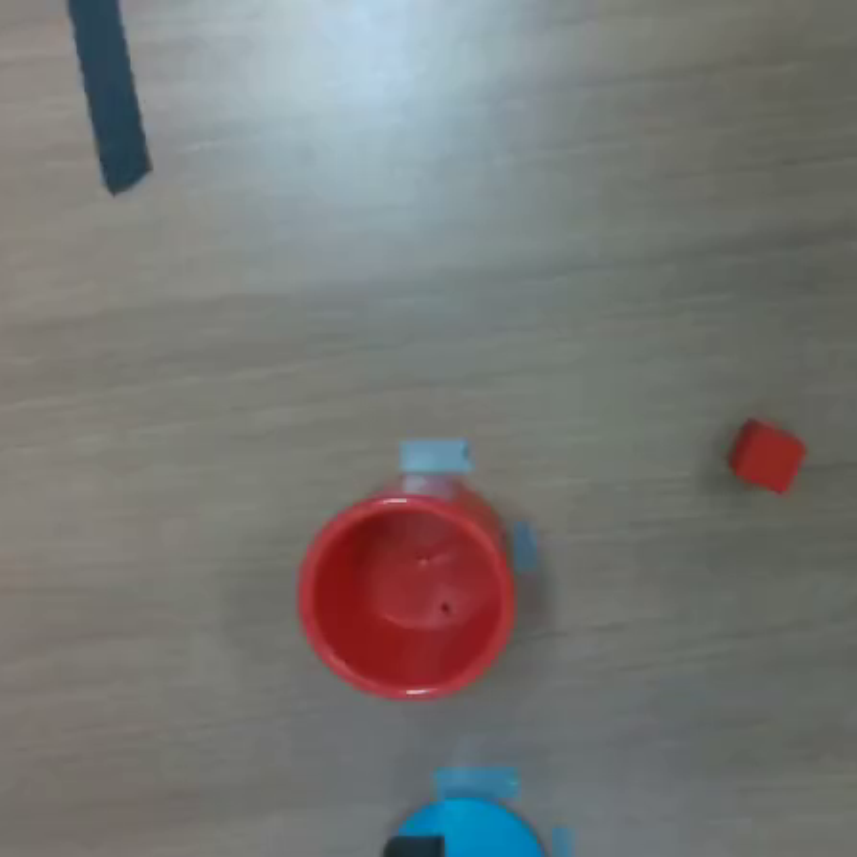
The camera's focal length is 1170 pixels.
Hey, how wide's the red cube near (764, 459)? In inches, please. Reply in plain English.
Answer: About 1.2 in across.
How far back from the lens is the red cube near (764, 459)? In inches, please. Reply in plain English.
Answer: I'd estimate 21.3 in.
